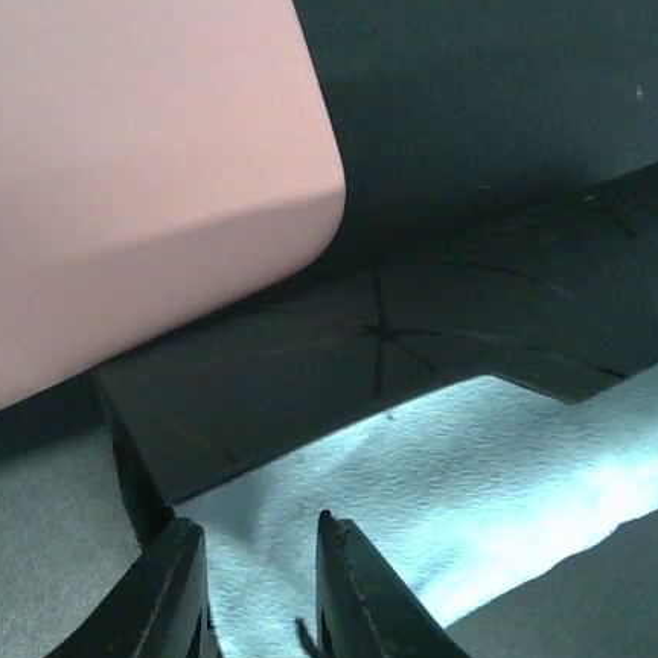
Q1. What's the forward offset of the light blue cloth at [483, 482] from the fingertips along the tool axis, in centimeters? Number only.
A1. 2.0

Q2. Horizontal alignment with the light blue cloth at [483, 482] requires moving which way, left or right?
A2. right

